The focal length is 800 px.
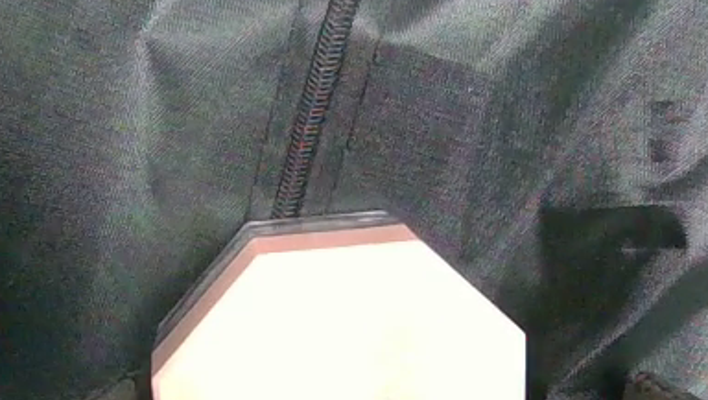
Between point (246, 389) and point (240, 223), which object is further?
point (240, 223)

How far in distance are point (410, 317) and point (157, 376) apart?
0.04 meters

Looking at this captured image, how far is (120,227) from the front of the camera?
143 mm

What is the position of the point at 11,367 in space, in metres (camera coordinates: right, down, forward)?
(-0.060, 0.030, 0.141)

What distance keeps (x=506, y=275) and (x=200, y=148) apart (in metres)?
0.06

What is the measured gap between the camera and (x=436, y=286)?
129 mm

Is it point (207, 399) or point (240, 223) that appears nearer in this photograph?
point (207, 399)

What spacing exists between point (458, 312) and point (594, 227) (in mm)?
33

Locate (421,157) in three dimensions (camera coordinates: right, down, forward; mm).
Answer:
(13, -8, 148)

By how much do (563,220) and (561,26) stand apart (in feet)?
0.11

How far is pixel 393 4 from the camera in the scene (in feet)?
0.47

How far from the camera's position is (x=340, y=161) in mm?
148

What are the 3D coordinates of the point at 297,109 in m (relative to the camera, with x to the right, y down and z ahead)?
(-0.010, -0.016, 0.145)

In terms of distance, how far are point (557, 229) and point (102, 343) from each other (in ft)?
0.28

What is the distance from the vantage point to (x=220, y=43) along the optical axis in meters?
0.14

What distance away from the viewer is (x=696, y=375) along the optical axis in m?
0.14

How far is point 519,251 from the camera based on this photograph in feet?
0.49

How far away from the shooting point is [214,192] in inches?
5.74

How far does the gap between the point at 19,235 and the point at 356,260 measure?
5.8 cm

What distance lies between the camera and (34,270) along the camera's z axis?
0.14 meters
